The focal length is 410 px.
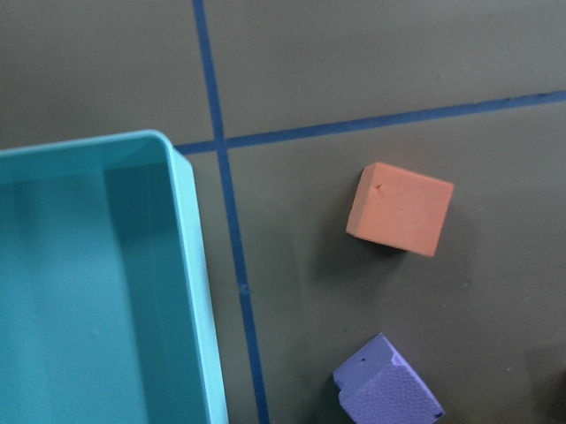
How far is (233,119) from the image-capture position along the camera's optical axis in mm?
376

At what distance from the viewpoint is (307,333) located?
38.6 cm

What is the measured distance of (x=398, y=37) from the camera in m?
0.37

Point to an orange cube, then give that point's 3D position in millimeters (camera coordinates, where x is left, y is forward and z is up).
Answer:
(400, 208), at (-91, 321, 4)

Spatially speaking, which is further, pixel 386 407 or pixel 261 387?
pixel 261 387

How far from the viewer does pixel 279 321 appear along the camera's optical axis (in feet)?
1.26

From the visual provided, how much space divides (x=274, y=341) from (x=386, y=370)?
108 mm

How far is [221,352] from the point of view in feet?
1.27

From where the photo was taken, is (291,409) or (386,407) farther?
(291,409)

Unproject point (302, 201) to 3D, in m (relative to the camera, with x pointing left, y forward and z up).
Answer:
(-0.018, 0.380, 0.012)

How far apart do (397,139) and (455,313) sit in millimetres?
171

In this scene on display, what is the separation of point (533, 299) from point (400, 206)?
17.9cm

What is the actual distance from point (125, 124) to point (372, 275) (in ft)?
0.88

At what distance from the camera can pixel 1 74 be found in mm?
374

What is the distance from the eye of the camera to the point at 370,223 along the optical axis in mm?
321

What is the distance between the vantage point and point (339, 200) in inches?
14.95

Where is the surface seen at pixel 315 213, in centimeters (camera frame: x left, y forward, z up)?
(-2.9, 38.0, 0.1)
